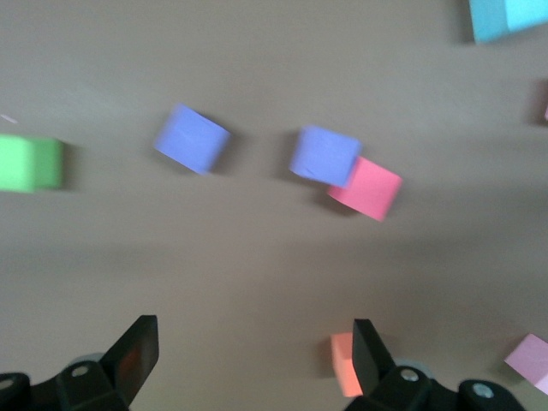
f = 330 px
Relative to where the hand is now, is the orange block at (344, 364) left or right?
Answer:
right
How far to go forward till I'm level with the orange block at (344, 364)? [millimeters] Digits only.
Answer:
276
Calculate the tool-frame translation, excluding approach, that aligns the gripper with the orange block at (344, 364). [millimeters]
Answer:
right by 103, down by 176
